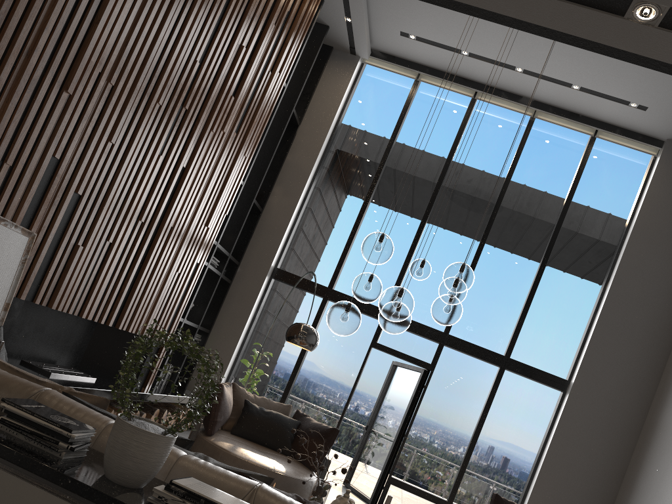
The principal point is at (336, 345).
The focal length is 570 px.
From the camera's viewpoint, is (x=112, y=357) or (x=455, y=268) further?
(x=112, y=357)

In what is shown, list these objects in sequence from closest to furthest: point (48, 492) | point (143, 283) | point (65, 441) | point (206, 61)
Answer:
point (48, 492)
point (65, 441)
point (206, 61)
point (143, 283)

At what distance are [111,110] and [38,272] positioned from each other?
1255mm

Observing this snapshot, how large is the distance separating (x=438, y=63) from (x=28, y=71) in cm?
613

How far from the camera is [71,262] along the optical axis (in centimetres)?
429

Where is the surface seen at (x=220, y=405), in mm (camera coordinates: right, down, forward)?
(-1103, 572, 5502)

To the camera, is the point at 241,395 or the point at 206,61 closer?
the point at 206,61

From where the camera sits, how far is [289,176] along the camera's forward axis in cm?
809

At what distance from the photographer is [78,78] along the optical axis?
3642 mm

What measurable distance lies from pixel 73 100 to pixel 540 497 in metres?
6.52

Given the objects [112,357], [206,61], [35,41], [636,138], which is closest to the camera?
[35,41]

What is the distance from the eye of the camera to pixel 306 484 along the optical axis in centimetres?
544

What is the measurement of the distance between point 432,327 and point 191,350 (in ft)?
20.2

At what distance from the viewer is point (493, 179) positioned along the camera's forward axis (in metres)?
8.03

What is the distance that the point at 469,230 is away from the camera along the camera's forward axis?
798 centimetres

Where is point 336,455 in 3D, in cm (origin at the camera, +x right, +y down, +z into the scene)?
(1, 77, 401)

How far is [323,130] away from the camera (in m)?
8.12

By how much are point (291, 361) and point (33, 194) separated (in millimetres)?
4718

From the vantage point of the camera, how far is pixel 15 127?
3.36 m

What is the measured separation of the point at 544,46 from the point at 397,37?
200 centimetres

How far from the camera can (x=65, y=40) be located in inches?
136

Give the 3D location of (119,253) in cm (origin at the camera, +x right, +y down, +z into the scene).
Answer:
(-182, -77, 483)
